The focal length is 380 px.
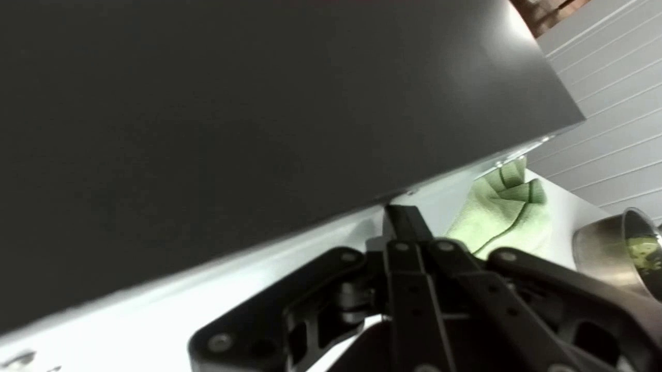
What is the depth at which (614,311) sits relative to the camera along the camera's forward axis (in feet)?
0.313

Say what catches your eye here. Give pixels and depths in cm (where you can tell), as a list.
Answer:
- green cloth [499,212]: 50.1 cm
- oven [232,113]

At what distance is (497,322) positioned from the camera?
8.5 centimetres

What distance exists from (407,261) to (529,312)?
0.038m

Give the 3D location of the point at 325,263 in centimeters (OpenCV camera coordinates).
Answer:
(-0.3, 2.3, 11.6)

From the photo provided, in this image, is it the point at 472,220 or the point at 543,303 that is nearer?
the point at 543,303

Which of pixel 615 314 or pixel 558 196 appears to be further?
pixel 558 196

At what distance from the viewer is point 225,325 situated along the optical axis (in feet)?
0.296

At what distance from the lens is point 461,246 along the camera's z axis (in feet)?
0.423

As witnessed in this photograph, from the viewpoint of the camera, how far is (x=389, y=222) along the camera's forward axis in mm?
153

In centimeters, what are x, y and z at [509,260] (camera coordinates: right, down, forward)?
(5.5, 2.2, 11.8)

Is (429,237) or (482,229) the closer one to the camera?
(429,237)

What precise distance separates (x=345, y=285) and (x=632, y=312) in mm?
73

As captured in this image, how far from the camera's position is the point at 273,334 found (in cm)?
8.9

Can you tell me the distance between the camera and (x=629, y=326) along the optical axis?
93 mm

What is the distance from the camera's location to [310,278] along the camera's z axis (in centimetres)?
10.9

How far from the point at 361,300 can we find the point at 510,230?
0.436 meters
